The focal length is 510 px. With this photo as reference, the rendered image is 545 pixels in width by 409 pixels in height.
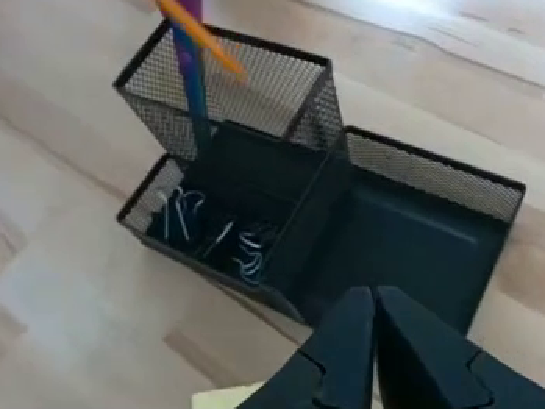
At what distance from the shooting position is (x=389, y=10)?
0.39 meters

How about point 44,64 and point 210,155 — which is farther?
point 44,64

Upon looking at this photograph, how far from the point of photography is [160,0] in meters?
0.26

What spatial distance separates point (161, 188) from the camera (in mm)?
327

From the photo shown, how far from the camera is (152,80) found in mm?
292

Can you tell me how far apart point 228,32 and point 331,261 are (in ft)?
0.46

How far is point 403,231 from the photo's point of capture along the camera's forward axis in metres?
0.30

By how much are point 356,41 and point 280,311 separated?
21.5 centimetres

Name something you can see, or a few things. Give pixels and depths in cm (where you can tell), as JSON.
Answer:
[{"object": "tall cup", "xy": [249, 99]}, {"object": "organizer", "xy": [417, 230], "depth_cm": 29.6}]

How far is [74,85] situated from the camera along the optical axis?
432 millimetres

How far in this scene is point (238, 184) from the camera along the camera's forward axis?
0.31 meters

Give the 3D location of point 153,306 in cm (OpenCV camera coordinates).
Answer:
(-7.1, 6.3, 31.7)

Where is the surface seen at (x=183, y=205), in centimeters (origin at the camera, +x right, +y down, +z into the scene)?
(-5.4, 0.1, 32.3)

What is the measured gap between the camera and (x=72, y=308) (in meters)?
0.33

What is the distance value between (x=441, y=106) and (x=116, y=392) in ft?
0.89

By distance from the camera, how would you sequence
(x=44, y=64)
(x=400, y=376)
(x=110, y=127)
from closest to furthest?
(x=400, y=376), (x=110, y=127), (x=44, y=64)

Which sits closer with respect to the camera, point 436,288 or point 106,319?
point 436,288
